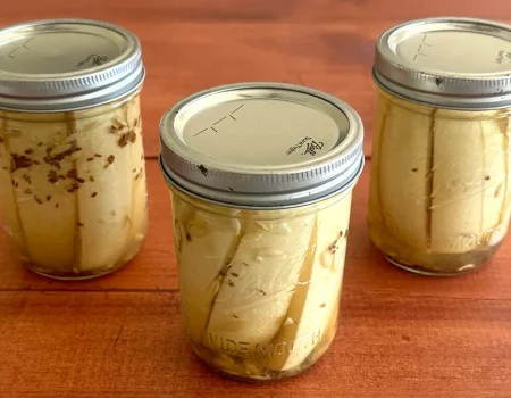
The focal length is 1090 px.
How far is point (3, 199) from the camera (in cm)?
58.6
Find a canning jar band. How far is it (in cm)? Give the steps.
Location: (256, 198)
Edges: (165, 180), (346, 193)
Apparent size = sqrt((346 - 165)^2 + (193 - 180)^2) = 181 px
Real size ≈ 8.1 cm
Depth = focal length * real size / apparent size = 1090 * 8.1 / 181 = 48.8 cm
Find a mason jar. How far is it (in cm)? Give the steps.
Location: (260, 222)
Edges: (260, 379), (262, 83)
Apparent size = sqrt((262 - 260)^2 + (379 - 83)^2) = 296 px
Real size ≈ 13.5 cm
Depth = focal length * real size / apparent size = 1090 * 13.5 / 296 = 49.7 cm
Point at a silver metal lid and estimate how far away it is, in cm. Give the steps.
Location: (260, 144)
Edges: (160, 144), (360, 147)
Apparent size = sqrt((360 - 160)^2 + (147 - 144)^2) = 200 px
Real size ≈ 9.0 cm
Depth = focal length * real size / apparent size = 1090 * 9.0 / 200 = 49.0 cm
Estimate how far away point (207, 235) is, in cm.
49.3
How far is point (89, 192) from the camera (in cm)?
57.6
